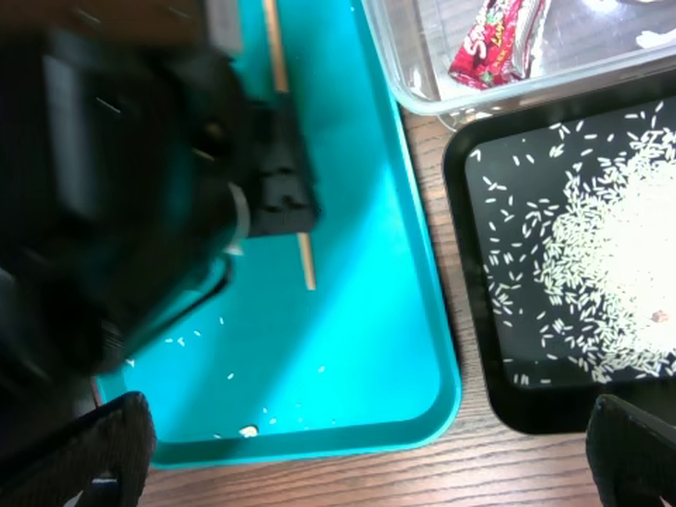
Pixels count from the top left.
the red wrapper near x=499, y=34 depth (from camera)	254 mm
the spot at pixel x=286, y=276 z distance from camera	338 mm
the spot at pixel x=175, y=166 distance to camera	137 mm
